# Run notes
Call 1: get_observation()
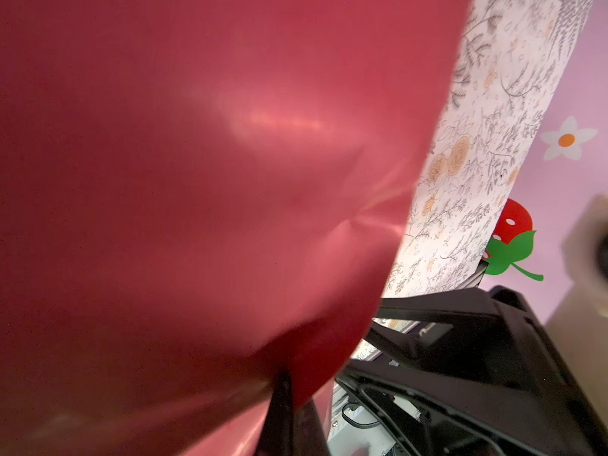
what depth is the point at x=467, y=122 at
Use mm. approx. 265mm
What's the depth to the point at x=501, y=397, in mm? approx. 102mm
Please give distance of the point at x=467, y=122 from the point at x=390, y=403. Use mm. approx. 256mm
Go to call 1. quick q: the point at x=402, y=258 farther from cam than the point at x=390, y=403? yes
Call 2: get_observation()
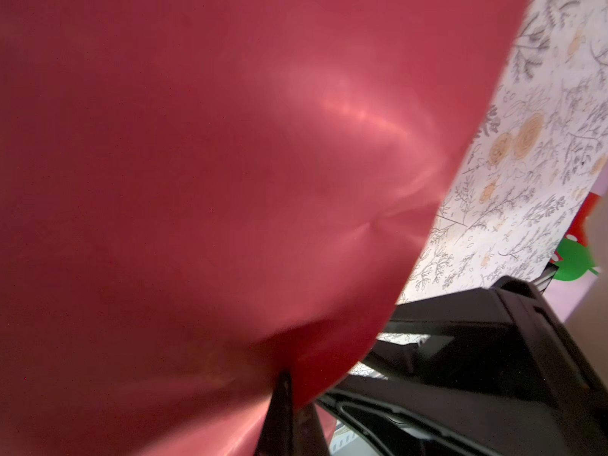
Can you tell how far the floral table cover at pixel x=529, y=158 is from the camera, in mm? approx. 269mm
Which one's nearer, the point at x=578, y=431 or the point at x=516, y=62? the point at x=578, y=431
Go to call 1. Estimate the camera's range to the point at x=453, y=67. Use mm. approx. 212mm
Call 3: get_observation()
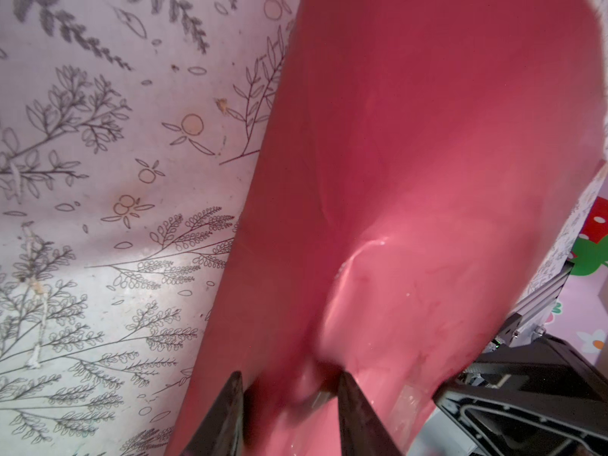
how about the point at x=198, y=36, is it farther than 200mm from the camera no
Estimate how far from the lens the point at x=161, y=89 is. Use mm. approx. 98mm
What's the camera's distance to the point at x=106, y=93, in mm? approx. 90mm
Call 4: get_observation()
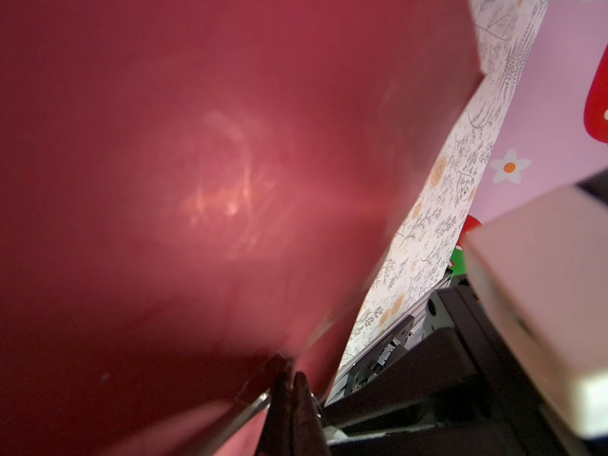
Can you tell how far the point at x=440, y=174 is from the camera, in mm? approx. 354mm
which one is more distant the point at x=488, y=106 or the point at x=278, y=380 the point at x=488, y=106
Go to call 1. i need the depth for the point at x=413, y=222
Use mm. approx. 277mm
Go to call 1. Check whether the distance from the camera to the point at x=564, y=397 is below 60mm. no
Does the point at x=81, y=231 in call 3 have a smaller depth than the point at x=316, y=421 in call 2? no
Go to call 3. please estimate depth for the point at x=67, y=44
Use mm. approx. 82mm
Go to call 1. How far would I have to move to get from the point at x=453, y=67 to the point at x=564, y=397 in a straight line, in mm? approx. 211mm
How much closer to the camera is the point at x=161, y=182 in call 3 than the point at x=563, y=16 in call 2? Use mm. 94mm
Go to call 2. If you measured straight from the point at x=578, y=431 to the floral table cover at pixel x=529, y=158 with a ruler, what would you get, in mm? approx. 266mm
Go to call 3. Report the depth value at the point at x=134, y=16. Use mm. approx. 88mm
